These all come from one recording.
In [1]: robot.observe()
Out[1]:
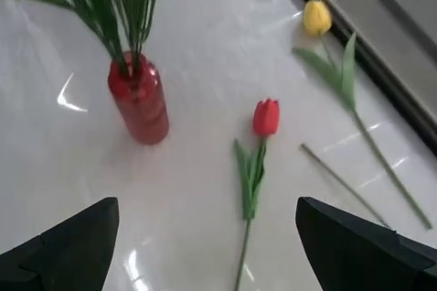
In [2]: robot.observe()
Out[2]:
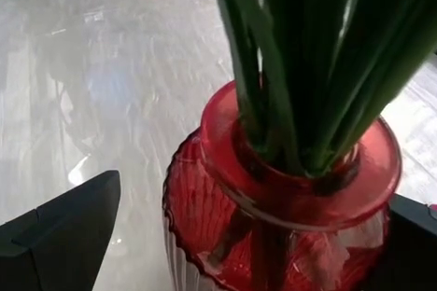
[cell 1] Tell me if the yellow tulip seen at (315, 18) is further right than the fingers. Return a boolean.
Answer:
True
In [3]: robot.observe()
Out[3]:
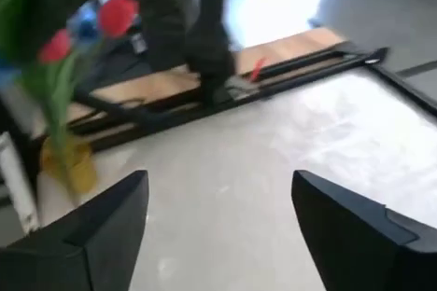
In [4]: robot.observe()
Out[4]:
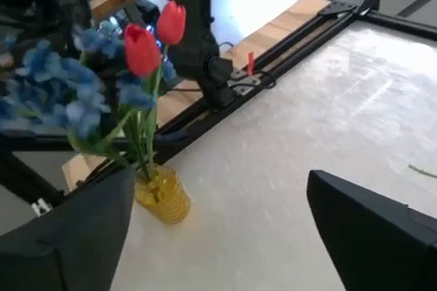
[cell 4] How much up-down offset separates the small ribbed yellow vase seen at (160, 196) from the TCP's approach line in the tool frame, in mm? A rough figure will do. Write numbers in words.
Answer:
One hundred seventy-nine millimetres down.
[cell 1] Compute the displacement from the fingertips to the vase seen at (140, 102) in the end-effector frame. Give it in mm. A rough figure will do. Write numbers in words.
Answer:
Fifty-five millimetres left; ten millimetres up; one hundred eighty-six millimetres forward.
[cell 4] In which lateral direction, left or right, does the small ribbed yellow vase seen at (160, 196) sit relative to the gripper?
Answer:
Left.
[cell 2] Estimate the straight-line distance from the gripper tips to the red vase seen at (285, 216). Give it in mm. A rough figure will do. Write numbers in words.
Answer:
Fifty millimetres.
